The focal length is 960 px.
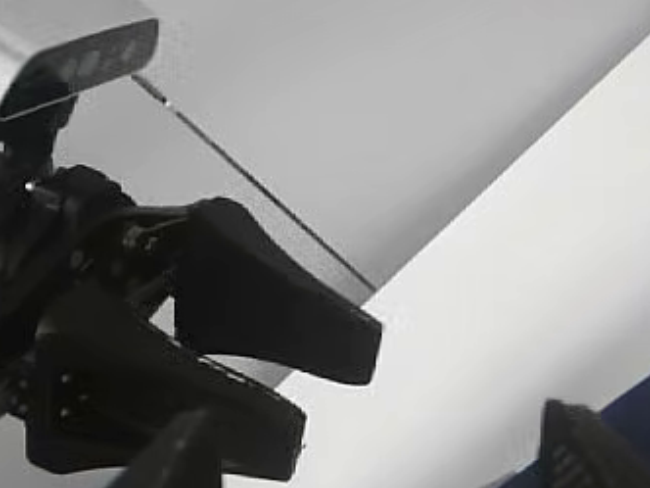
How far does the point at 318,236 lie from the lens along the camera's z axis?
0.86 metres

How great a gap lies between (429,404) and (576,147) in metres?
0.25

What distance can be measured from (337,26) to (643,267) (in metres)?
0.30

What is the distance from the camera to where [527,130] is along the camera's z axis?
2.782 ft

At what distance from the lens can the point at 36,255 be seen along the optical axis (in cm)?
28.9

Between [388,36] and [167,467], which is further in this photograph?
[388,36]

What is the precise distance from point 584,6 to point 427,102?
15.3 cm

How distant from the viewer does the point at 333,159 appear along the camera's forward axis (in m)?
0.82

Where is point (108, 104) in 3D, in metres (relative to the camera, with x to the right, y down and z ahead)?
(-0.167, -0.108, 0.764)

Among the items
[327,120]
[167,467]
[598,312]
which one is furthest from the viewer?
[327,120]

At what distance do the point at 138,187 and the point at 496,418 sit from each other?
347mm

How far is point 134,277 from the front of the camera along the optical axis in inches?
12.30

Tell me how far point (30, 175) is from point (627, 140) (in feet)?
1.82

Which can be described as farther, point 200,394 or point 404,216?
point 404,216

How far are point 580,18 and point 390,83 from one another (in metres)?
0.17

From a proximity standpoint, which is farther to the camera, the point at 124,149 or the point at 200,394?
the point at 124,149

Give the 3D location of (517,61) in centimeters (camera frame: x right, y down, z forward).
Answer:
(16.4, -15.5, 81.4)

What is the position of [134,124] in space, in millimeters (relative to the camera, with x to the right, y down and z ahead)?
(-150, -94, 775)

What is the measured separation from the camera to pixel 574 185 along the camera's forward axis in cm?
76.0

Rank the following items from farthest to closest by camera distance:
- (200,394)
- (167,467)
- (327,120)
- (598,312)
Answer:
(327,120)
(598,312)
(200,394)
(167,467)

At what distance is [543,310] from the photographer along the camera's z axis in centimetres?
69.5

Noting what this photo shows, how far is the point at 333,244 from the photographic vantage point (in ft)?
2.84

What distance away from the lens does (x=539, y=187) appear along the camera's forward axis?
0.79 m
